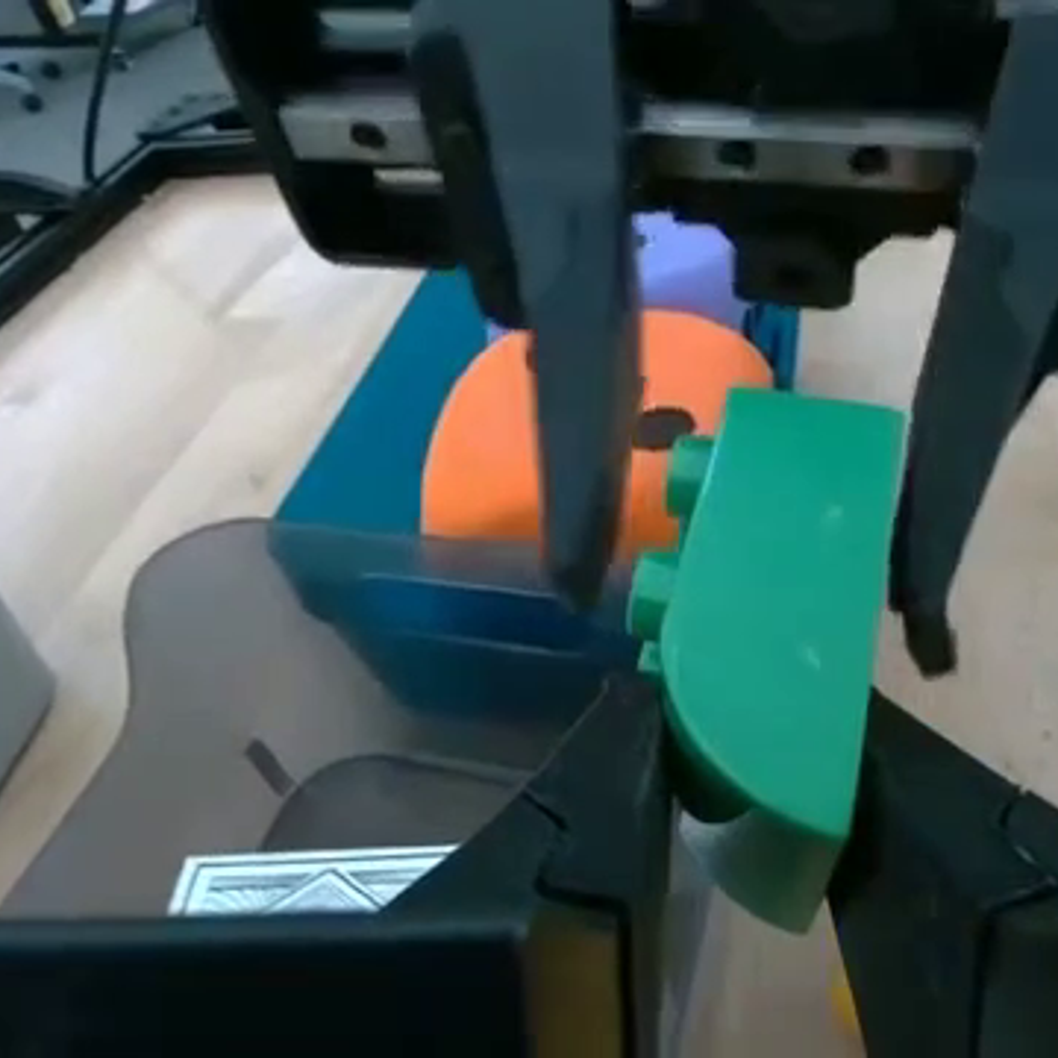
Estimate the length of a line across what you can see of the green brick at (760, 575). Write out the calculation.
Real size ≈ 5.2 cm
Opposite edges: (717, 883), (787, 391)
Apparent size = sqrt((787 - 717)^2 + (883 - 391)^2) = 497 px
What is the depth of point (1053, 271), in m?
0.111
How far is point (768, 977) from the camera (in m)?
0.209
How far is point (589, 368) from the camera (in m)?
0.112
